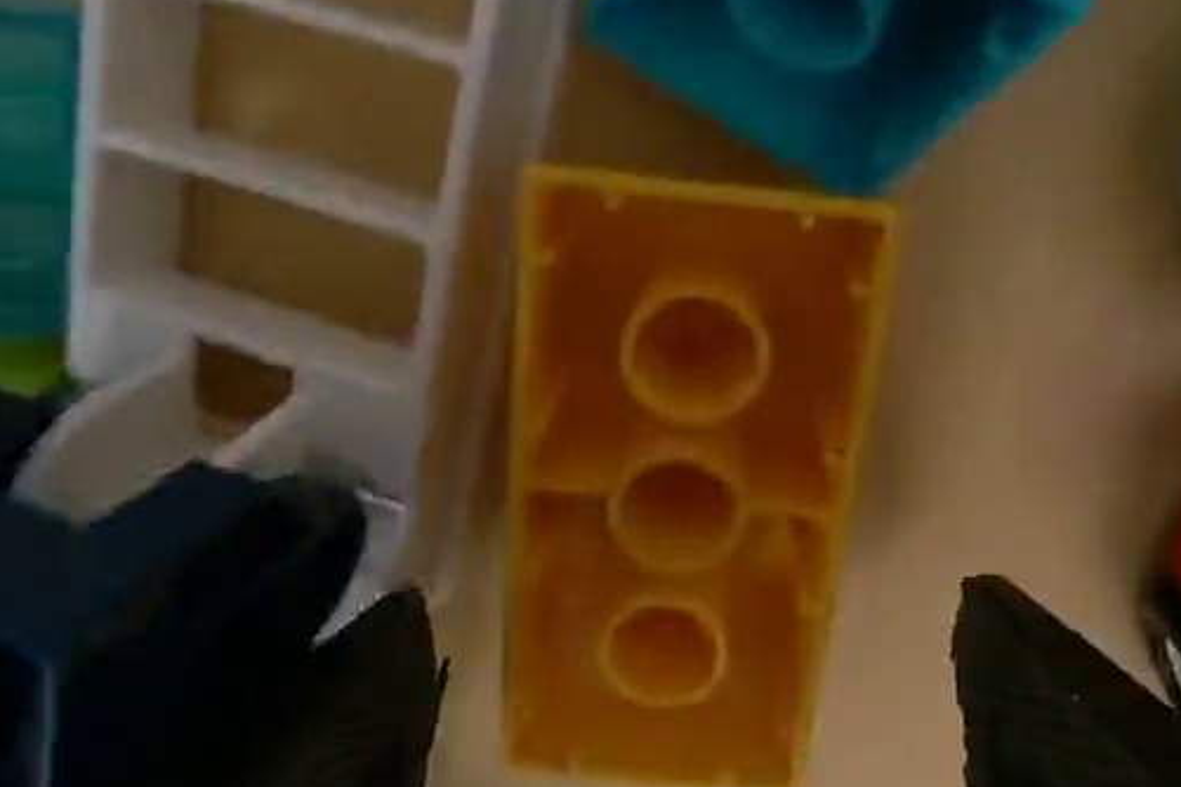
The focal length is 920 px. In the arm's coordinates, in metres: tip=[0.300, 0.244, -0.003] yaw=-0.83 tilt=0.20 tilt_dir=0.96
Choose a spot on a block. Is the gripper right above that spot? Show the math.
Block: at (703, 319)
Going straight down, the gripper lands at: (699, 632)
Offset right in the picture ≈ 0.001 m
Offset up in the picture ≈ 0.033 m
Picture right, in the arm's axes = (cos(yaw), sin(yaw)) = (cos(-0.83), sin(-0.83)) = (0.675, -0.738)
Picture up, in the arm's axes = (-sin(yaw), cos(yaw)) = (0.738, 0.675)
Move = offset right × picture right + offset up × picture up = 0.001 × (0.675, -0.738) + 0.033 × (0.738, 0.675) = (0.025, 0.022) m
Goal = tip + move = (0.300, 0.244) + (0.025, 0.022) = (0.325, 0.266) m
Length of the move = √(0.025² + 0.022²) = 0.033 m
Lined up (within 0.02 m)? 0.033 ≥ 0.02, so no
